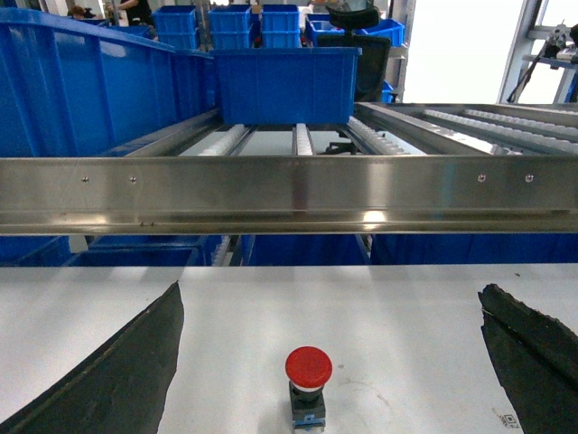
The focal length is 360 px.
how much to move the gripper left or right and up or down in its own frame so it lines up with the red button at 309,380 0.1 inches right, 7.0 inches down
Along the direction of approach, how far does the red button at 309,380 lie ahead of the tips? 4.2 inches
